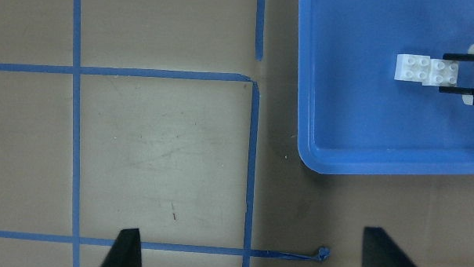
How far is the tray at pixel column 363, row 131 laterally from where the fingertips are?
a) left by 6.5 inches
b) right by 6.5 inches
b)

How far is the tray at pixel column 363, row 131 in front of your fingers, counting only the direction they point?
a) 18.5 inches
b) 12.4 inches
b)

